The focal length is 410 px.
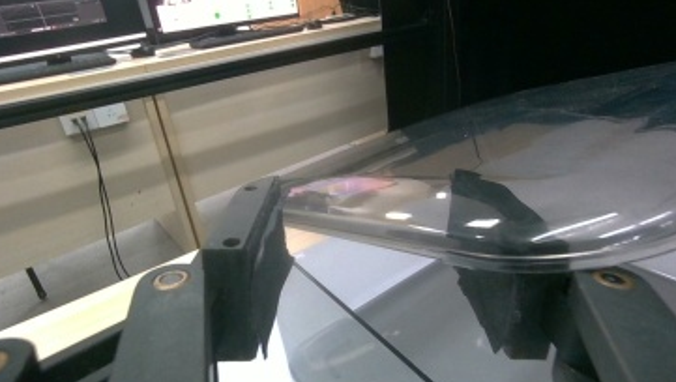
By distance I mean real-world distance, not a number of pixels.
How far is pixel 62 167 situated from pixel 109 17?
58.6 cm

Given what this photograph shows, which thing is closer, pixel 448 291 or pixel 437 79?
pixel 448 291

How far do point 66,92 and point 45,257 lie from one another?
0.628 metres

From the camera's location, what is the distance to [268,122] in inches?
59.75

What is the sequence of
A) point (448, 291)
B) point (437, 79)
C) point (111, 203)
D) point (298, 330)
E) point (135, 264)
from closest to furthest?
point (298, 330) → point (448, 291) → point (111, 203) → point (437, 79) → point (135, 264)

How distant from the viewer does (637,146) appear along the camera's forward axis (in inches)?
6.03

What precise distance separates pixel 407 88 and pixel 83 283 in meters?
1.369

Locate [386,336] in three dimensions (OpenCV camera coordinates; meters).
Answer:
(0.029, 0.087, 0.245)

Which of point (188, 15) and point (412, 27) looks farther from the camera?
point (188, 15)

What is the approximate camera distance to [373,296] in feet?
0.904

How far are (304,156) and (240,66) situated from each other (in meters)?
0.687

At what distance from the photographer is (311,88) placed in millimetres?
1577

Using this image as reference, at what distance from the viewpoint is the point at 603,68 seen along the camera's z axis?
1.104 meters

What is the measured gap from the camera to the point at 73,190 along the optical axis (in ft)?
3.823

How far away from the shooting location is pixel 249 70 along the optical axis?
3.363 ft

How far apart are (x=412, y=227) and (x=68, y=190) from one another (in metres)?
1.332

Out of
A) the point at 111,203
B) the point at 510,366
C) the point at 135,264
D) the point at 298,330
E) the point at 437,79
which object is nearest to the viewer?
the point at 298,330

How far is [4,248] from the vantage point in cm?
110.8

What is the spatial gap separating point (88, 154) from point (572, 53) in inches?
55.79

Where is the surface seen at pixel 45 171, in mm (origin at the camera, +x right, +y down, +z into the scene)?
(-816, -55, 1107)

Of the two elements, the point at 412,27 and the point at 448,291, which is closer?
the point at 448,291

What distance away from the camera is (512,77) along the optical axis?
4.346 ft

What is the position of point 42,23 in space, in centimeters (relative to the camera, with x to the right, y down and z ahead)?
(-96.1, -54.5, 127.8)
